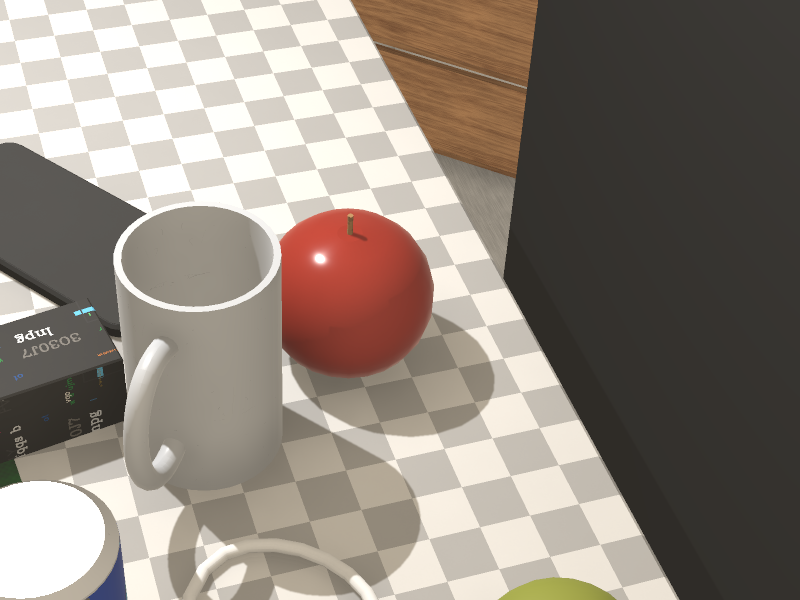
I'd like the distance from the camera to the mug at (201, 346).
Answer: 60 centimeters
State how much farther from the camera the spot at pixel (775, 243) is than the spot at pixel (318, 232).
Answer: 19 centimeters
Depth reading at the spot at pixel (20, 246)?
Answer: 76 centimeters
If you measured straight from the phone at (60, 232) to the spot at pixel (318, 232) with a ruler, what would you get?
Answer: 16 centimeters
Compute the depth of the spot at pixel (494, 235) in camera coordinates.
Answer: 188 centimeters
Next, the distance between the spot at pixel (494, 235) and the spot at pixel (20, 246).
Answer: 116 centimeters
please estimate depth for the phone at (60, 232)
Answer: 77 centimeters
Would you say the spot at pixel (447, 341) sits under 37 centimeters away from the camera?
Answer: nope
